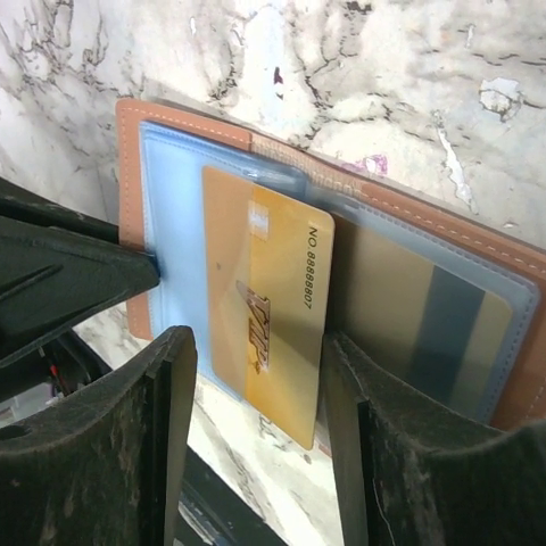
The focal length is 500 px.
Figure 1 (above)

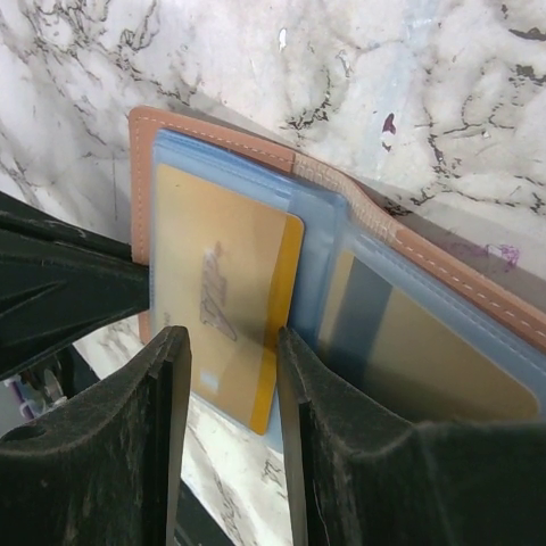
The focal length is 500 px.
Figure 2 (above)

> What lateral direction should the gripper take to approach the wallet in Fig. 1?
Right.
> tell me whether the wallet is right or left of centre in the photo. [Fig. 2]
Right.
